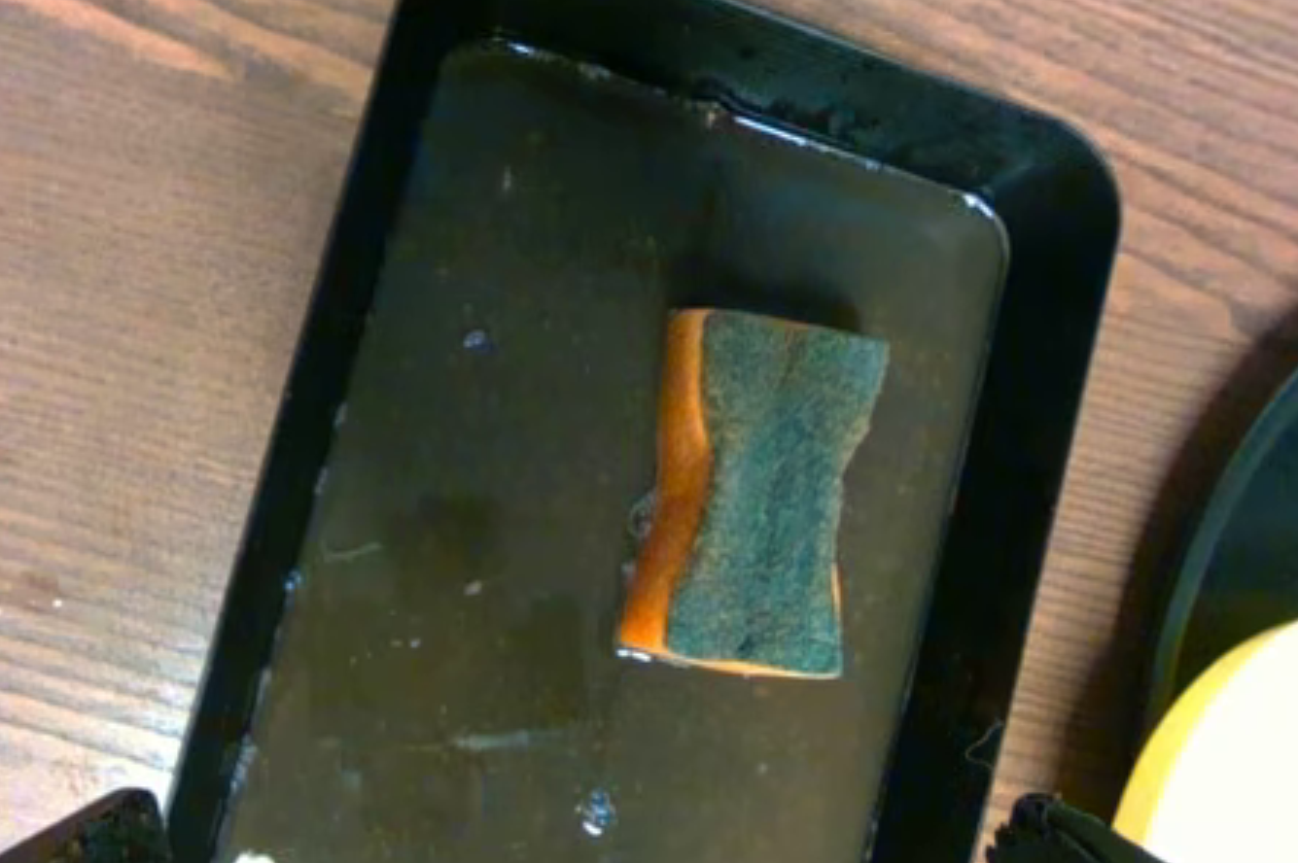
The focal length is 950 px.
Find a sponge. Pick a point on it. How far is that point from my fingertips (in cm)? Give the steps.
Where the fingertips would meet: pixel (574, 844), depth: about 9.5 cm
Sponge: pixel (754, 494), depth: about 23.2 cm
Ahead = object depth - fingertip depth = 23.2 - 9.5 = 13.7 cm
Right of the fingertips: about 4.2 cm
Down from the fingertips: about -3.7 cm
Distance = sqrt(ahead^2 + right^2 + down^2) = sqrt(13.7^2 + 4.2^2 + (-3.7)^2) = 14.8 cm
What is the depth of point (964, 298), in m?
0.27
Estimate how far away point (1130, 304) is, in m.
0.29
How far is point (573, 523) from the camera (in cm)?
25.4
